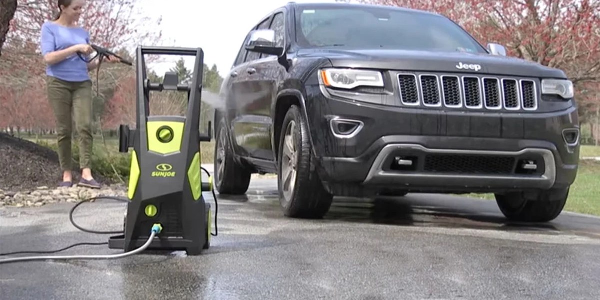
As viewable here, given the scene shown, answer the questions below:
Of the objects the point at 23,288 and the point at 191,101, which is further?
the point at 191,101

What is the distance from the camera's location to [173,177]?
140 inches

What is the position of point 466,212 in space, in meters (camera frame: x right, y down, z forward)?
(1.44, 0.54, 6.50)

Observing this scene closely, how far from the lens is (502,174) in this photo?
501 centimetres

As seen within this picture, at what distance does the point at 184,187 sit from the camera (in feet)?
11.7

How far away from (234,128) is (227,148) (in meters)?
0.53

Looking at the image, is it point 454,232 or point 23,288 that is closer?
point 23,288

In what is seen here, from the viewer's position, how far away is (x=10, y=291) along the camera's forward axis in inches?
120

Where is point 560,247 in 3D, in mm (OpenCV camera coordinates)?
(1483, 557, 4297)

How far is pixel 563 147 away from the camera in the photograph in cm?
507

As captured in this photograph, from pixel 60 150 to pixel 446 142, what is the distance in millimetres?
3864

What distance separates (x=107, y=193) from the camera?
708 cm

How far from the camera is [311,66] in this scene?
16.8 ft

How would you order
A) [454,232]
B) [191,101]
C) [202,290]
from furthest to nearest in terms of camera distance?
1. [454,232]
2. [191,101]
3. [202,290]

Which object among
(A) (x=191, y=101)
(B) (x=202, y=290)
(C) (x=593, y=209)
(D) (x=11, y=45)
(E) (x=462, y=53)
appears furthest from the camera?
(D) (x=11, y=45)

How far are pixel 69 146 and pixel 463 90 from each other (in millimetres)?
3869

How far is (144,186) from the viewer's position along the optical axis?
3.53 metres

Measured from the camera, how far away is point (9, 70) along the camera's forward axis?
57.1 feet

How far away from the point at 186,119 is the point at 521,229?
2.71 m

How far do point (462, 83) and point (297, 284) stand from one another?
2.30 metres

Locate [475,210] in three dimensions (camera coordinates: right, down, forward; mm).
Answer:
(1558, 540, 6703)

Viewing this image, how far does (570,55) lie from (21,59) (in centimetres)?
1235

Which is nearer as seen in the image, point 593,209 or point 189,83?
point 189,83
